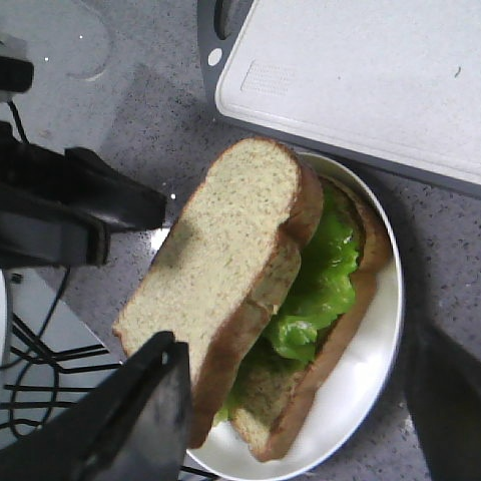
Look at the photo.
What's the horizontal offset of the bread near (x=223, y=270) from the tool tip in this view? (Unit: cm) Left 3.3 cm
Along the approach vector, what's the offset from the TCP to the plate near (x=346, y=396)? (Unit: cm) 10.2 cm
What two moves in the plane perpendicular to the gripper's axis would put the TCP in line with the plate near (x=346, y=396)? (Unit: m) Right 0.027 m and down 0.092 m
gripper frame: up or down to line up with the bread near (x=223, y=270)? Down
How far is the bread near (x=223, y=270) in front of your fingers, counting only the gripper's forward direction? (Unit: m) 0.114 m
